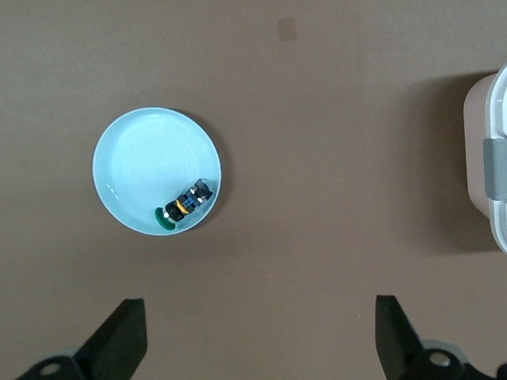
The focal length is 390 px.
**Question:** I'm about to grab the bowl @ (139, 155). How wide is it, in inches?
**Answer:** I'd say 7.4 inches.

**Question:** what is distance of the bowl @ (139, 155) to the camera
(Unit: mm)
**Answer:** Maybe 564 millimeters.

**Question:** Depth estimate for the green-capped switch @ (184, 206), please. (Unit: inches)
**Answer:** Somewhere near 21.0 inches.

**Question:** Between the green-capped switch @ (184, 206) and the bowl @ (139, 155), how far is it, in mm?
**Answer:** I get 107 millimeters.

